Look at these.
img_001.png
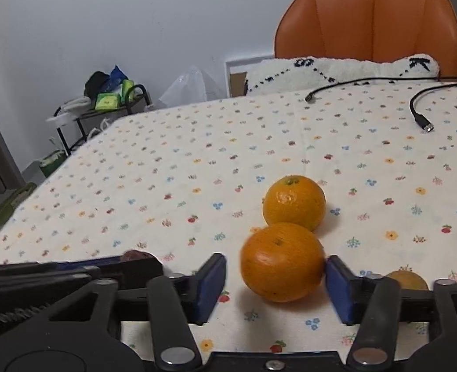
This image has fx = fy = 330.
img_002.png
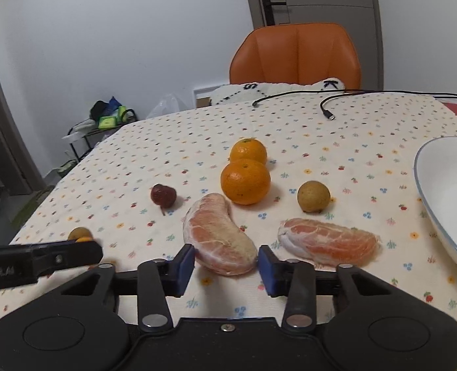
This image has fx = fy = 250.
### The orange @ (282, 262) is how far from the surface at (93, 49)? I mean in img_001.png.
203.6 centimetres

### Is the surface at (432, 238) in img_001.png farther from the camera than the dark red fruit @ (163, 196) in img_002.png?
no

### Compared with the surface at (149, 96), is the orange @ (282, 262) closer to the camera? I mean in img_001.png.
yes

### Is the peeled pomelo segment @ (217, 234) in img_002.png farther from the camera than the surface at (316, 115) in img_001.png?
no

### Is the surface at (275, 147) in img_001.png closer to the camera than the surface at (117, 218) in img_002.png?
no

